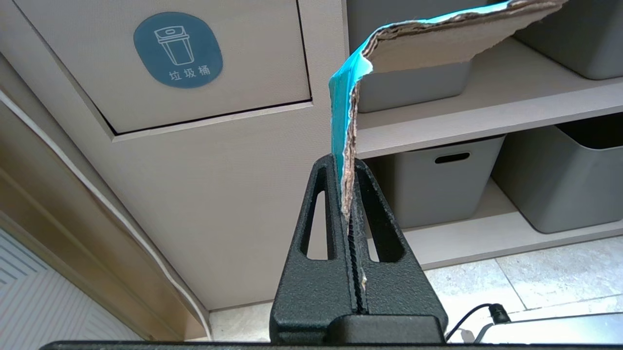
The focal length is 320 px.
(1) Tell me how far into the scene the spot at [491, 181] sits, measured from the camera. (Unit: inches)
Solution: I'd say 37.2 inches.
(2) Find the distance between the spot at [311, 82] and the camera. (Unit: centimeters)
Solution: 43.1 centimeters, roughly.
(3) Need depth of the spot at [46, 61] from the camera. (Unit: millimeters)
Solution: I'd estimate 369 millimeters.
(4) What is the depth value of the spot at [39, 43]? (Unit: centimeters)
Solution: Close to 35.7 centimeters.
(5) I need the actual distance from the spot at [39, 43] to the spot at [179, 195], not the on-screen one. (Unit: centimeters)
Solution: The distance is about 26.2 centimeters.
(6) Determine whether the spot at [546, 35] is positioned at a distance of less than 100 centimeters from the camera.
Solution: yes
